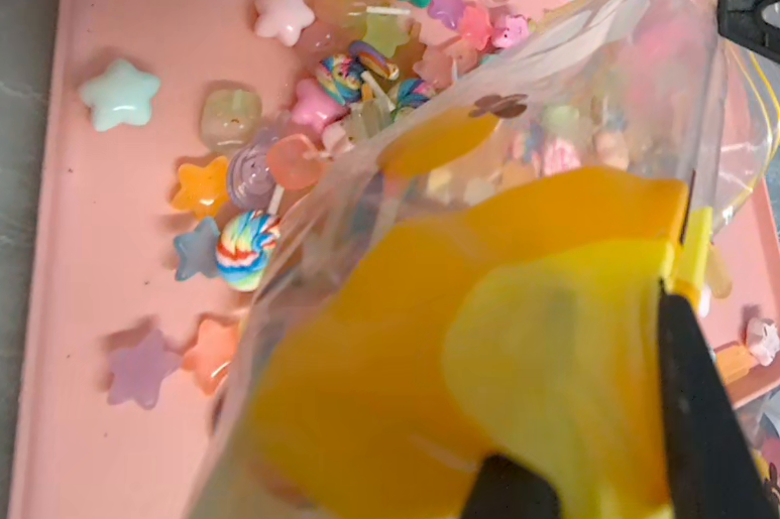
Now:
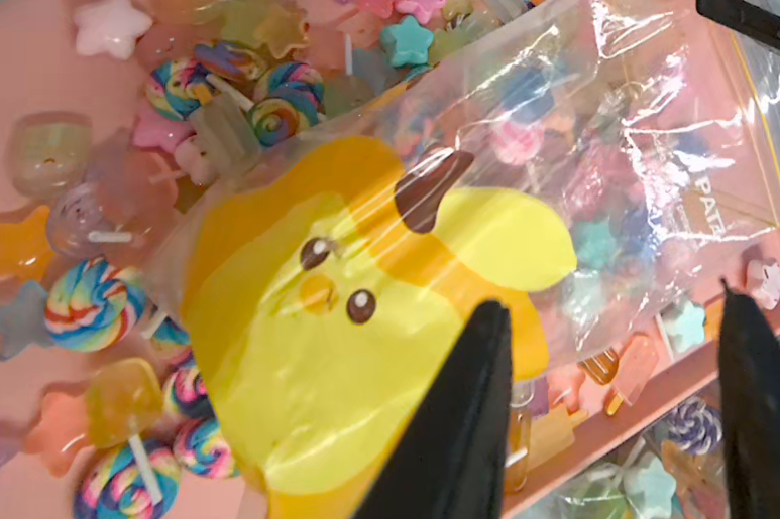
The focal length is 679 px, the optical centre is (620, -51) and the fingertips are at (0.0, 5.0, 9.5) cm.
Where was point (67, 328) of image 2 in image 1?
[232, 264]
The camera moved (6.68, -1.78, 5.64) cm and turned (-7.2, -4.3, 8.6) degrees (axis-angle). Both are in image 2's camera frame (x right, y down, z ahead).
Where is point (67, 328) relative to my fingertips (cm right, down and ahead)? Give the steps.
Same point in image 1: (232, 264)
Lens distortion: small
Corrected for the turn = (232, 264) rotated by (7.2, 4.3, -8.6) degrees = (355, 202)
Disparity in x = 355 - 67 = 288 px
Pixels from centre = 355 - 620 = -265 px
Depth = (focal length * move right - pixels from centre * move ahead) / disparity = (679 * 6.68 - (-265) * 5.64) / 288 = (4535.72 - (-1494.6)) / 288 = 6030.32 / 288 = 20.9 cm
Right of the camera: about -17.0 cm
Down from the camera: about 11.0 cm
From the fingertips = (right, down, depth) - fingertips = (-17.0, 11.0, 20.9) - (0.0, 5.0, 9.5) = (-17.0, 6.0, 11.4) cm
Is that point where the fingertips would close? no
